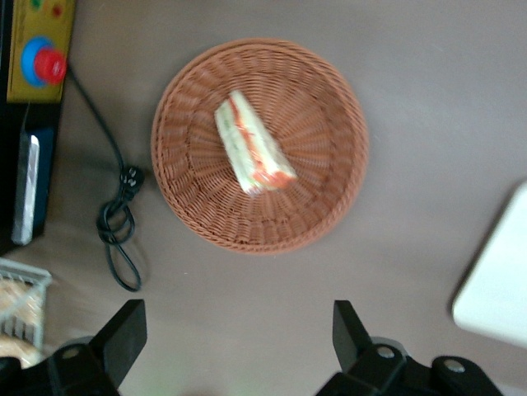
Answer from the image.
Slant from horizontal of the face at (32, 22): 86°
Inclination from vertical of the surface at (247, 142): 46°
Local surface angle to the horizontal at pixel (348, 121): 66°
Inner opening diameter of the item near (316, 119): 27 cm
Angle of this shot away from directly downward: 17°
